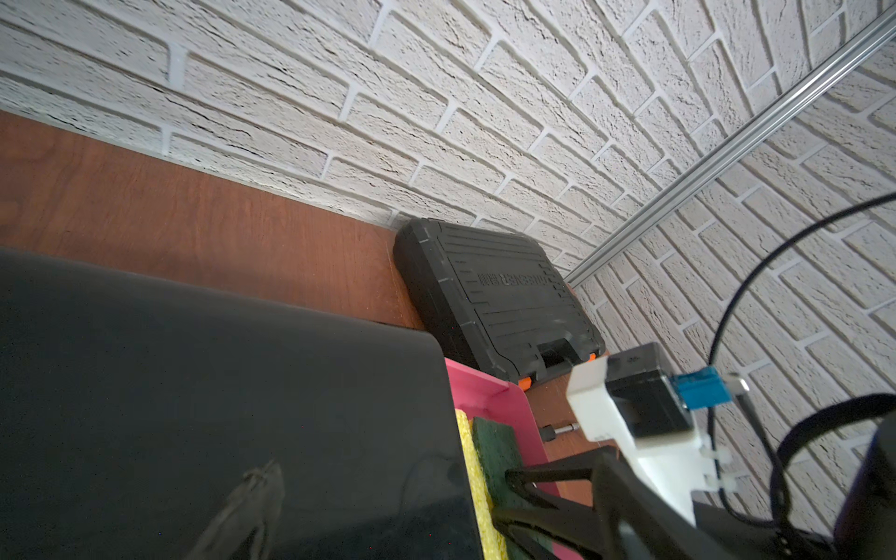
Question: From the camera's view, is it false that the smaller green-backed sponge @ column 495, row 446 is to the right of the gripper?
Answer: no

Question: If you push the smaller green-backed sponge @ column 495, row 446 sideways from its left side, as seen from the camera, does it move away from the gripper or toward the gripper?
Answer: away from the gripper

